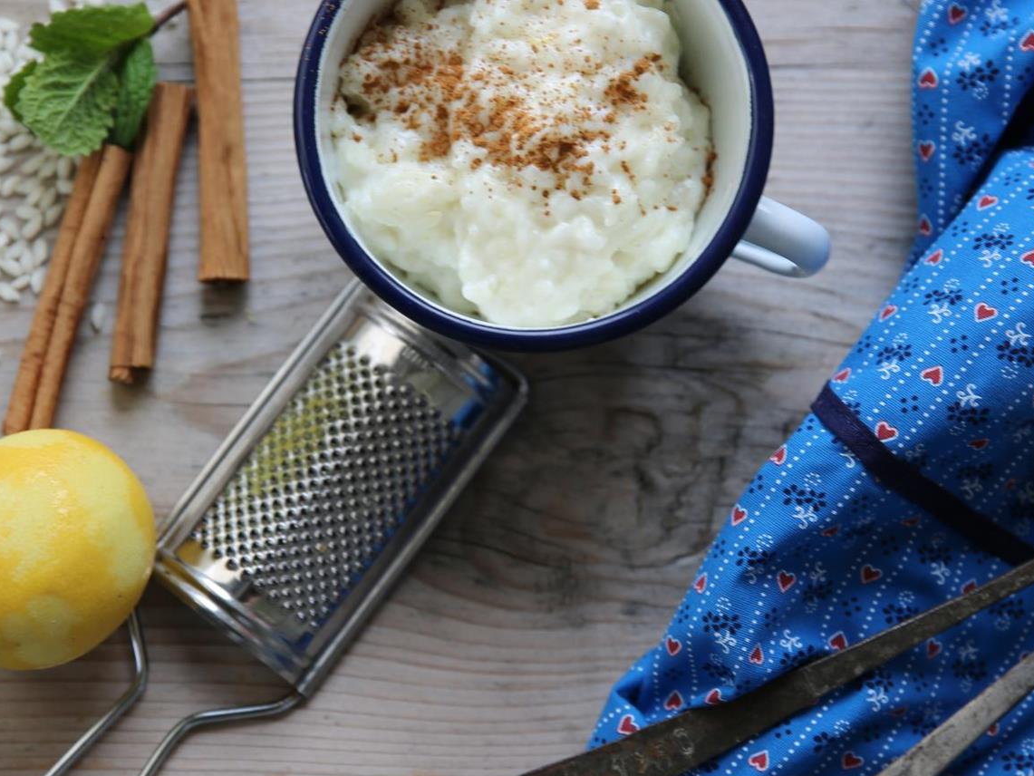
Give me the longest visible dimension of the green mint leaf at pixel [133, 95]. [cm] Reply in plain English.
The physical length of the green mint leaf at pixel [133, 95] comes to roughly 3.1cm.
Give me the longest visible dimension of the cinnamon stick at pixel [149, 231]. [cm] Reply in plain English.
The physical length of the cinnamon stick at pixel [149, 231] comes to roughly 8.6cm.
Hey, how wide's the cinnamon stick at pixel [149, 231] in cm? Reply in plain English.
The cinnamon stick at pixel [149, 231] has a width of 1.2cm.
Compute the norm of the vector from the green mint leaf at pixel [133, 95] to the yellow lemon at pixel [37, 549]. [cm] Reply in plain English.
The 3D distance between the green mint leaf at pixel [133, 95] and the yellow lemon at pixel [37, 549] comes to 13.4cm.
